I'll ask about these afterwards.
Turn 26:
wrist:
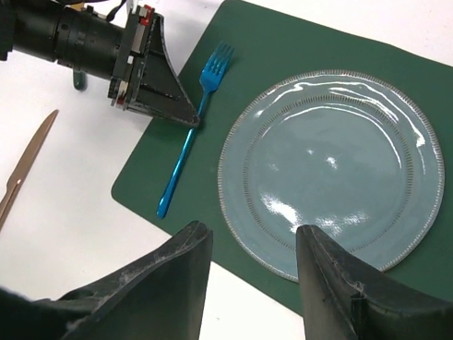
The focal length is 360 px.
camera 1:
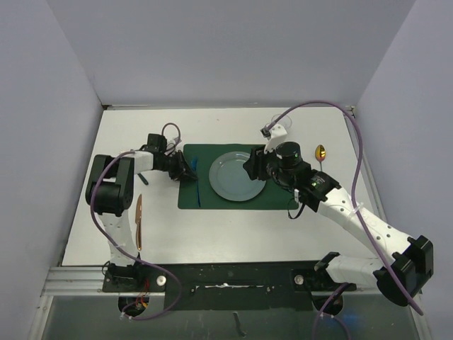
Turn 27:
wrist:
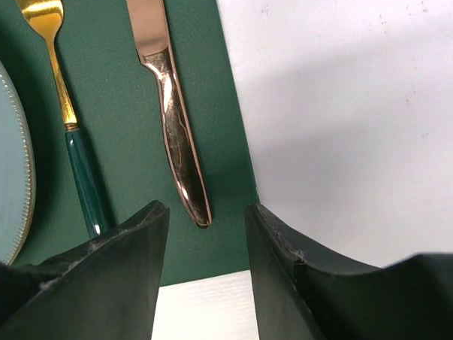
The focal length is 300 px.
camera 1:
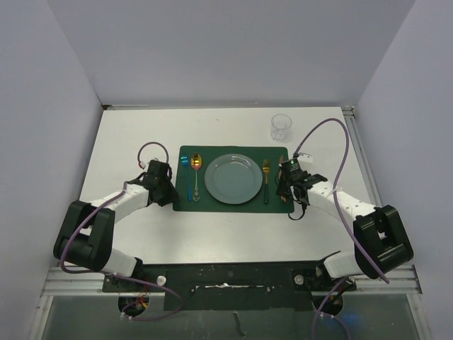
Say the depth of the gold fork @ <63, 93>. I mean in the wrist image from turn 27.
Around 169 mm.

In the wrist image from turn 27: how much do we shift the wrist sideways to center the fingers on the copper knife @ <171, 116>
20 mm to the left, approximately.

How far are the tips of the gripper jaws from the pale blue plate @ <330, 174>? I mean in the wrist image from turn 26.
Looks like 238 mm.

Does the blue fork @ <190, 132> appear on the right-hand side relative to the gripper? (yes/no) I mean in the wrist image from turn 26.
no

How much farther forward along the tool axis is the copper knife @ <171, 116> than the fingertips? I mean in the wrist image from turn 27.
About 51 mm, forward only.

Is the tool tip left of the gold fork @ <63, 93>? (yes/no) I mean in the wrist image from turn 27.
no

